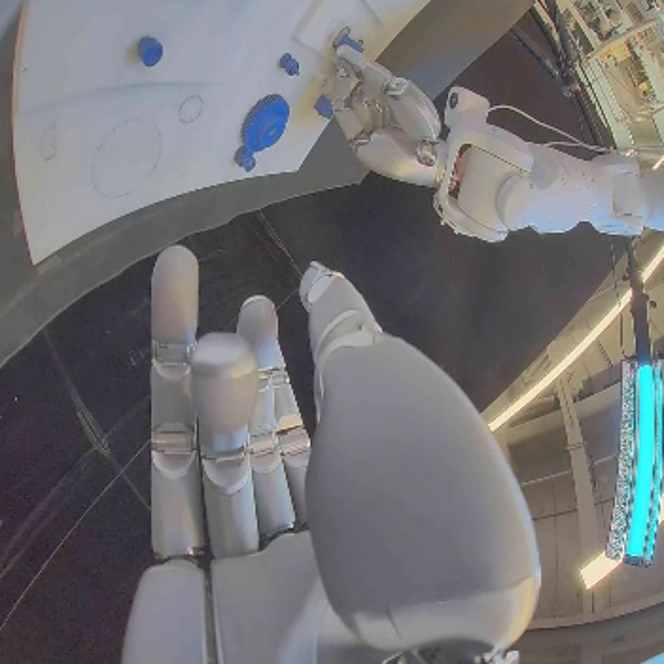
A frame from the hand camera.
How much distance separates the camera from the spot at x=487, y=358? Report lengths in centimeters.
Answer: From the lens, the spot at x=487, y=358 is about 112.7 cm away.
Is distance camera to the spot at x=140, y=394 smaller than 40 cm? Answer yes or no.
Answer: No.
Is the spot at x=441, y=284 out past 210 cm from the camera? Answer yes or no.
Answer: No.
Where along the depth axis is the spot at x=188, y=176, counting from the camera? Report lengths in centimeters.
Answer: From the viewpoint of this photo, the spot at x=188, y=176 is 24.1 cm away.
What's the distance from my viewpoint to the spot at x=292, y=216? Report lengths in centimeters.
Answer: Relative to the camera, the spot at x=292, y=216 sits at a depth of 109.9 cm.
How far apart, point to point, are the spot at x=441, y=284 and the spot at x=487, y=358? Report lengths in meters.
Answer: The real-world distance between the spot at x=441, y=284 and the spot at x=487, y=358 is approximately 0.396 m.
